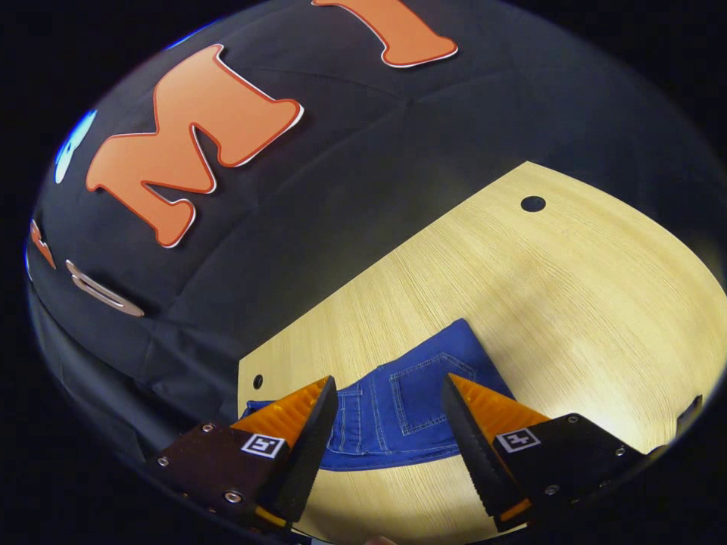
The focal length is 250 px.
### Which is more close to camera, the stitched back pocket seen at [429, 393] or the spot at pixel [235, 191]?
The stitched back pocket seen at [429, 393]

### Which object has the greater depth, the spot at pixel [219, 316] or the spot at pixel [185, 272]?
The spot at pixel [219, 316]

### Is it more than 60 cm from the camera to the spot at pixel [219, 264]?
Nope

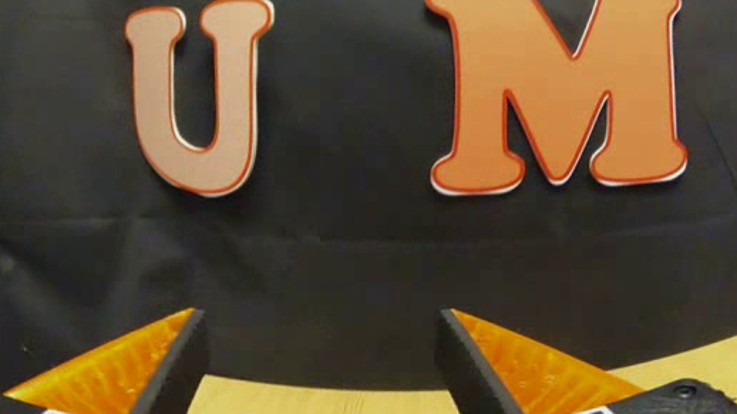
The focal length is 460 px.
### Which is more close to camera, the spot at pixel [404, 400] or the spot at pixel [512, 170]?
The spot at pixel [512, 170]

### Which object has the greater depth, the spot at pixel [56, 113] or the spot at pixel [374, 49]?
The spot at pixel [56, 113]

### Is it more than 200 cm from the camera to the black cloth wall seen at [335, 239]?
Nope

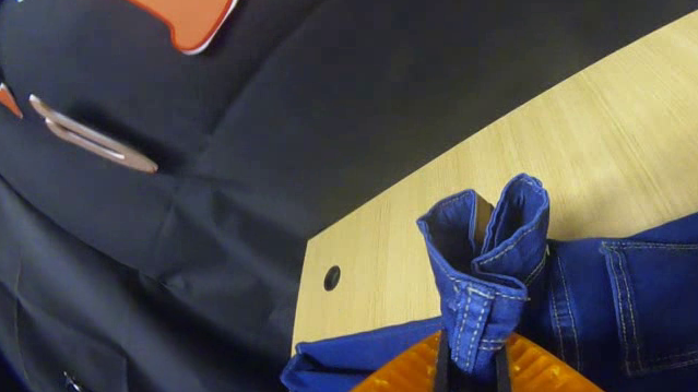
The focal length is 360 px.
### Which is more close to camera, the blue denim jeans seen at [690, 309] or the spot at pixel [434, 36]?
The blue denim jeans seen at [690, 309]

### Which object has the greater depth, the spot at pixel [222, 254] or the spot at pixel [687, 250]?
The spot at pixel [222, 254]

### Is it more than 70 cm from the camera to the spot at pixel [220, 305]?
Yep

